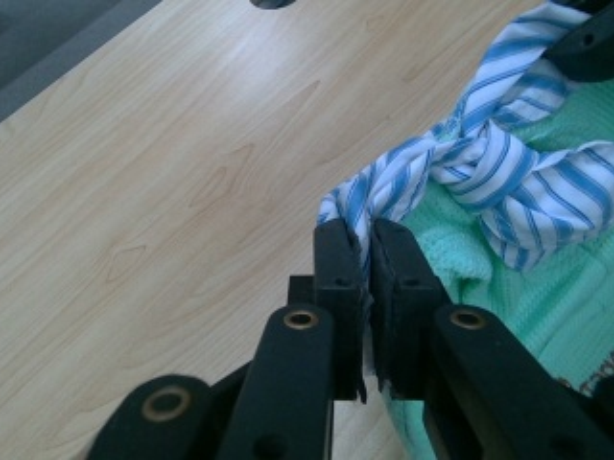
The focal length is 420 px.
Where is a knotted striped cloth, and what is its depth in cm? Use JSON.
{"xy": [547, 198], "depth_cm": 10.7}
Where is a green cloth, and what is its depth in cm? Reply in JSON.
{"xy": [613, 311], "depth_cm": 19.7}
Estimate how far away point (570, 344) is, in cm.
18.9
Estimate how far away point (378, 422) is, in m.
0.205
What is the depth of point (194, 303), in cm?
24.4
